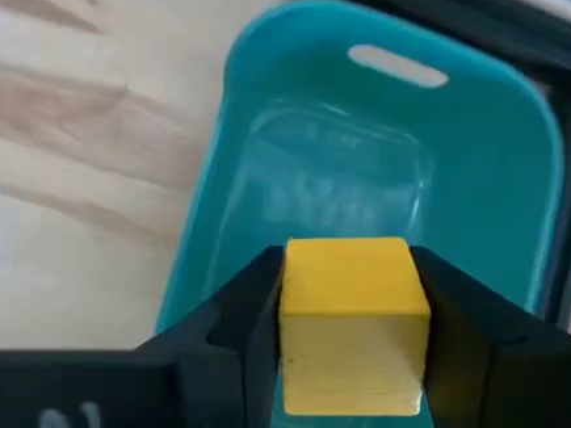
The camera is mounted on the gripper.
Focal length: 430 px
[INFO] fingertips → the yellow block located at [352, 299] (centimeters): 2.6
